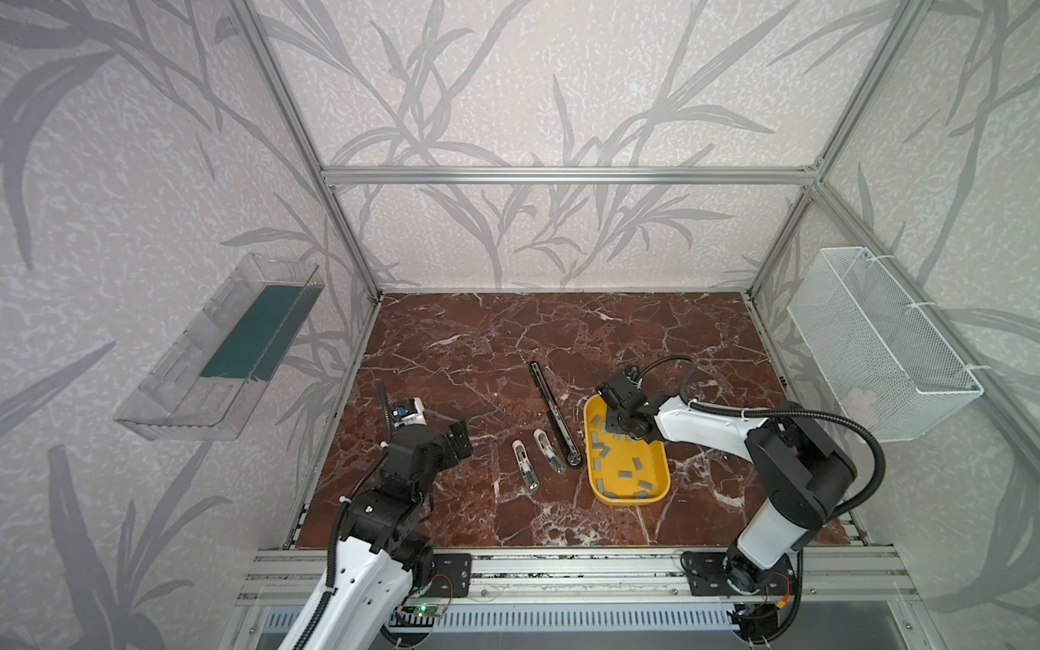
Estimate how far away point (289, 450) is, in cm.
88.4
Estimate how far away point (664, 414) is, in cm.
64.2
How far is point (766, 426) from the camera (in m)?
0.52
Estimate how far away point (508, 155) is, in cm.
95.0
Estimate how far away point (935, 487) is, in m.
0.71
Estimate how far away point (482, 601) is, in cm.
73.4
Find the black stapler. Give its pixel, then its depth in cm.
(561, 430), 91.7 cm
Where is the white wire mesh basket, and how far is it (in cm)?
(888, 386), 77.4 cm
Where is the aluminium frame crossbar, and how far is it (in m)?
(329, 175), 0.951 m
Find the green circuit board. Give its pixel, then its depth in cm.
(426, 608), 72.4 cm
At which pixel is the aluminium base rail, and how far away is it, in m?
(267, 577), 0.767 m
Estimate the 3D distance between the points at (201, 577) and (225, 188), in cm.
66.4
